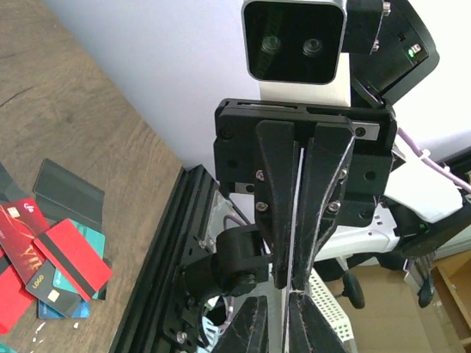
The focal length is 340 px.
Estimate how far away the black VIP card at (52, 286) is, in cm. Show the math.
True span ≈ 5.4 cm
Endpoints: (36, 274), (78, 307)
Apparent span = sqrt((78 - 36)^2 + (307 - 274)^2) = 53 px
Depth = focal length * true span / apparent span = 340 * 5.4 / 53 = 34.6 cm
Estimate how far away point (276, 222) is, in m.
0.14
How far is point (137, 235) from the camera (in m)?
0.49
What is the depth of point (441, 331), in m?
3.27
